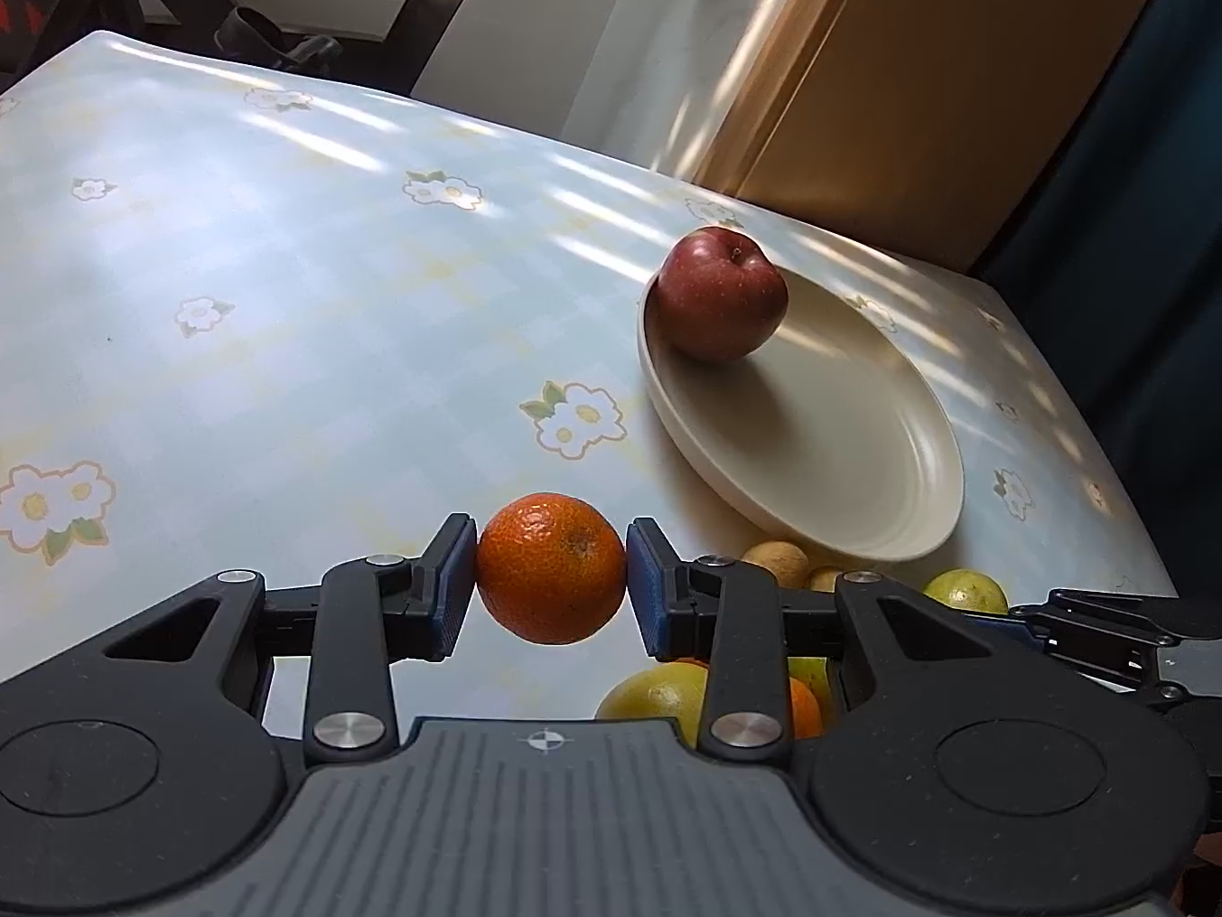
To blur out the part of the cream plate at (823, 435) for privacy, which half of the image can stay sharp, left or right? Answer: Left.
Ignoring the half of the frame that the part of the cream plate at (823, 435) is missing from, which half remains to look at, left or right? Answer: Right.
